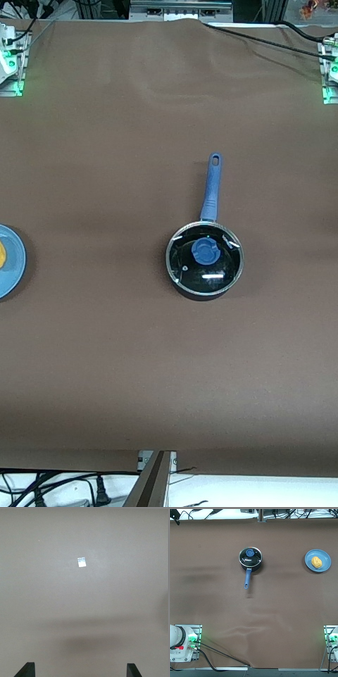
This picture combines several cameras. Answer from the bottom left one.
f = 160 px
The sideways correction needed to align the end effector with the white tag at 81,562 is 2.4 cm to the left.
The distance from the camera to the white tag at 81,562 comes out to 53.4 cm.
In gripper coordinates, the vertical delta from the gripper's pointing axis to the white tag at 81,562 is 18.2 cm up.
